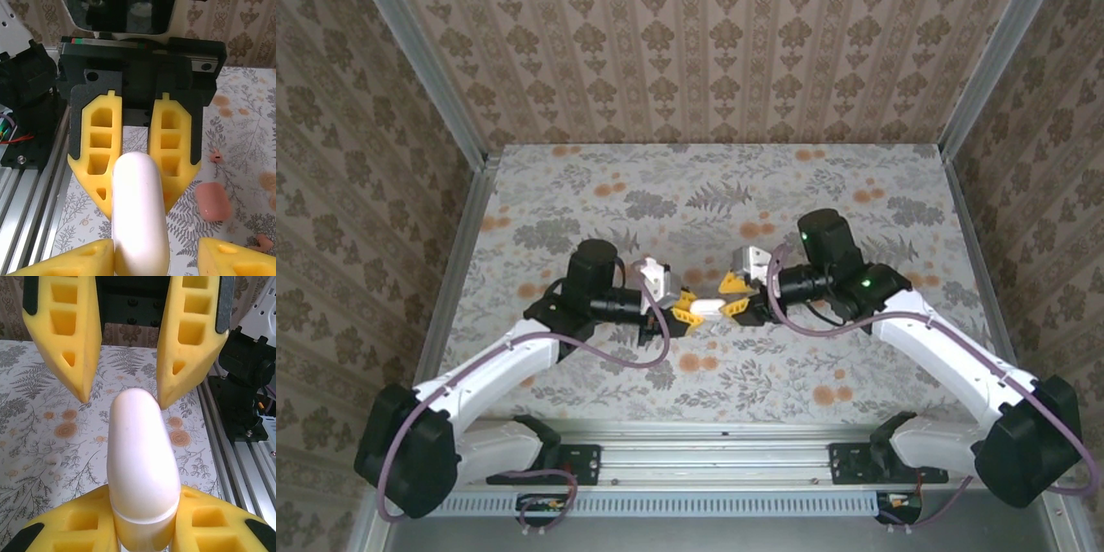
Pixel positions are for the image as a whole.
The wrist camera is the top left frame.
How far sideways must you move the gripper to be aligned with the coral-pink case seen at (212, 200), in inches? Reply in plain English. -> To be in line with the coral-pink case seen at (212, 200), the fingertips should slide 3.3 inches right.
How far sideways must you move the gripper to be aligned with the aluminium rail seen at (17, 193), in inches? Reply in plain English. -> To be in line with the aluminium rail seen at (17, 193), the fingertips should slide 8.1 inches left.
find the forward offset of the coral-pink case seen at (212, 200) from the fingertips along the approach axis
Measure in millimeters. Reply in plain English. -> The along-axis distance from the fingertips to the coral-pink case seen at (212, 200) works out to 225 millimeters.
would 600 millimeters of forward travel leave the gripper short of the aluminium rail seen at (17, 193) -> No
